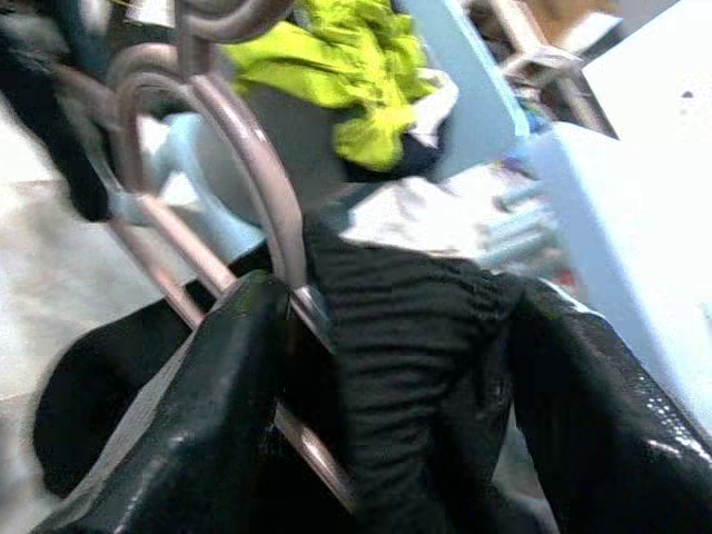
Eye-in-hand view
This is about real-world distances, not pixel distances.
Pixel column 387, row 395 and pixel column 5, row 427 are 82 cm apart.
From where the picture was taken, pixel column 5, row 427 is about 67 cm away.
Pixel column 260, row 347 is at a depth of 7 cm.
In camera coordinates, pixel column 456, row 383 has a depth of 9 cm.
Looking at pixel column 387, row 395 and pixel column 318, row 97, the camera sits closer to pixel column 387, row 395.
The picture puts pixel column 253, row 317 at a depth of 7 cm.
